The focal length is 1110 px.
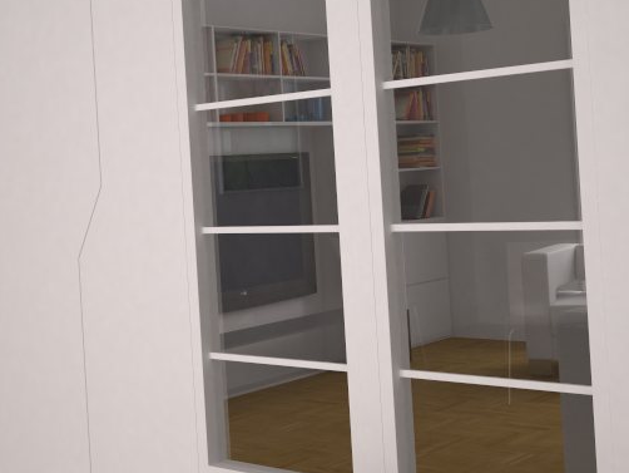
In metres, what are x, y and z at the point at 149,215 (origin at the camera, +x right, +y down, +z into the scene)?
(-0.56, -0.07, 3.75)

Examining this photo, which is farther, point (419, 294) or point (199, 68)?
point (199, 68)

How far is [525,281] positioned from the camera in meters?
2.92

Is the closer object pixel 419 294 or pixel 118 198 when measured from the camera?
pixel 419 294

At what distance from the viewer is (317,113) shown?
10.9ft

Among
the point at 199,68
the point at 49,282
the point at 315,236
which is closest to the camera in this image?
the point at 315,236

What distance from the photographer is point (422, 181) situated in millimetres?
3095

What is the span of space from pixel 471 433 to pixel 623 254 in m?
0.69

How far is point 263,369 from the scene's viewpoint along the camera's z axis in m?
3.54

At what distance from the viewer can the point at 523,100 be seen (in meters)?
2.88

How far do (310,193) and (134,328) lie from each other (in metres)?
0.90

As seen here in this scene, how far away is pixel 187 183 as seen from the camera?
3.63m

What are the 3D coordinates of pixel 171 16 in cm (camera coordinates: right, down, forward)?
(-47, -72, 361)

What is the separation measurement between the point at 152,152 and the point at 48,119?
0.58m

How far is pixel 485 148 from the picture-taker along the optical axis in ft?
9.71

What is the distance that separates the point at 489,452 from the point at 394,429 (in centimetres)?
28

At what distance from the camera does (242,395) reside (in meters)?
3.61

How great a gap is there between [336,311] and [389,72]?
729 mm

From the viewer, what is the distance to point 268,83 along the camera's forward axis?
3425mm

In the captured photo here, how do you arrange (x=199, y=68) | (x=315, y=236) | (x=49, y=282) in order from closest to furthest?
(x=315, y=236) → (x=199, y=68) → (x=49, y=282)

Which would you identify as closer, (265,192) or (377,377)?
(377,377)

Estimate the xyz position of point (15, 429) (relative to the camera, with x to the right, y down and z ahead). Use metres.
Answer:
(-1.17, 0.75, 4.34)

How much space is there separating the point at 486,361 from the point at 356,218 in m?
0.54
